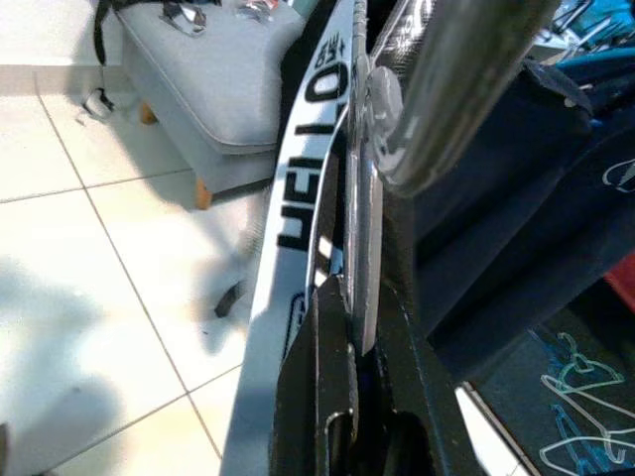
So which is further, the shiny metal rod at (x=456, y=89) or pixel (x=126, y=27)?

Pixel (x=126, y=27)

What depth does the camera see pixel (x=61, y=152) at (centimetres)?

Approx. 104.9 cm

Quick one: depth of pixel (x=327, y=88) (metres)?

Approx. 0.145 m

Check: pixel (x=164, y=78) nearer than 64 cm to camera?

Nope

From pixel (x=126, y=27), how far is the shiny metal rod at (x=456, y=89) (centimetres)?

Approx. 105.3 cm

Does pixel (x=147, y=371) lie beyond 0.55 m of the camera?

Yep

